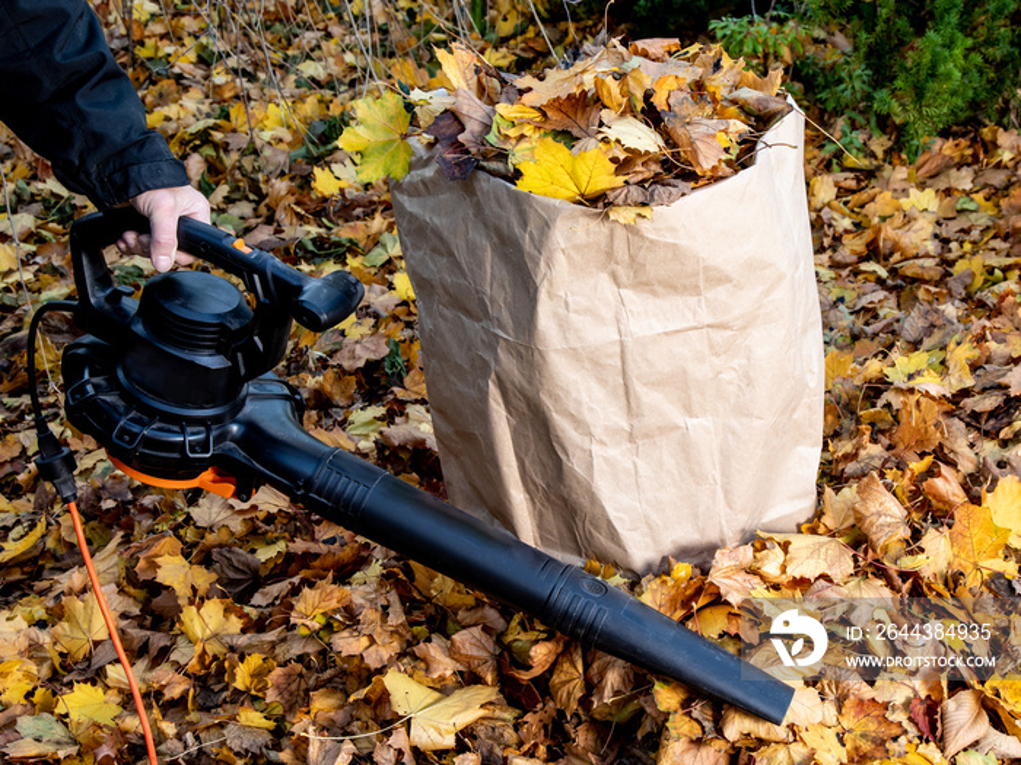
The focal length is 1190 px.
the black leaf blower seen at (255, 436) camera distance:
1.3 metres
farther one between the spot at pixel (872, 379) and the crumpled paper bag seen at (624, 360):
The spot at pixel (872, 379)
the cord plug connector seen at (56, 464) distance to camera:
1.3 metres
